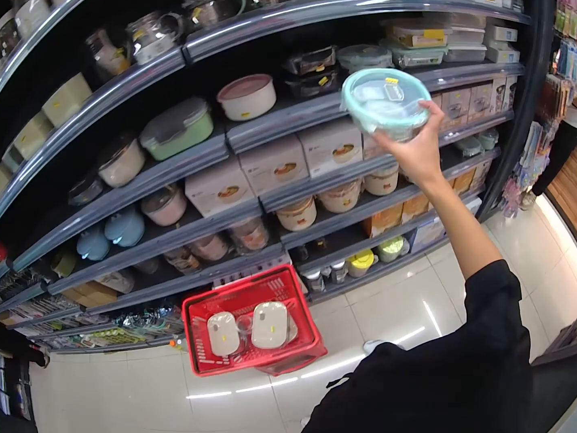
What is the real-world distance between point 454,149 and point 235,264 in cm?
108.0

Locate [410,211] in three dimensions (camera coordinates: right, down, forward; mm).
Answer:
(577, -20, 1081)

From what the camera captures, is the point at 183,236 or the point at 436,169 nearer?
the point at 436,169

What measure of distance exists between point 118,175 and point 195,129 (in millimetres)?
235

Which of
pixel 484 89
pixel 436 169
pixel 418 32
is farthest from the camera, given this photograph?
pixel 484 89

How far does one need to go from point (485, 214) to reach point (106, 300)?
2.362m

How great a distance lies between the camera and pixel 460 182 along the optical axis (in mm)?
1046

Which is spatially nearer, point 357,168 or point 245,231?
point 357,168

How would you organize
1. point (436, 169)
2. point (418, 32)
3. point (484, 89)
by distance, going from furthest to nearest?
point (484, 89)
point (418, 32)
point (436, 169)

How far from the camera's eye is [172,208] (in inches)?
28.69

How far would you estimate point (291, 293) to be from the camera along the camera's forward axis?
3.393 feet

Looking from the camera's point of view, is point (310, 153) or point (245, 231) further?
point (245, 231)

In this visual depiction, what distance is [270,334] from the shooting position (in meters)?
0.849

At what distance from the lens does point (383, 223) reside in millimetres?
1073

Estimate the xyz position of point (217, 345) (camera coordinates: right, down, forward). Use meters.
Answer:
(-0.292, 0.538, 0.908)

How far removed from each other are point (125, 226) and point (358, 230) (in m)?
1.085

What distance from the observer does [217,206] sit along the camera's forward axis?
0.719 m

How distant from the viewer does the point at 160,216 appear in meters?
0.718

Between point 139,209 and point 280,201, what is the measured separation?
0.476 m

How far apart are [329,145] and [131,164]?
0.536m

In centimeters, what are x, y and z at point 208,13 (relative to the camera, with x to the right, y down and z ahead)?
(-16.3, -41.0, 36.2)

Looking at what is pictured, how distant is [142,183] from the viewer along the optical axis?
546 millimetres

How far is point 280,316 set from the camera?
0.890m
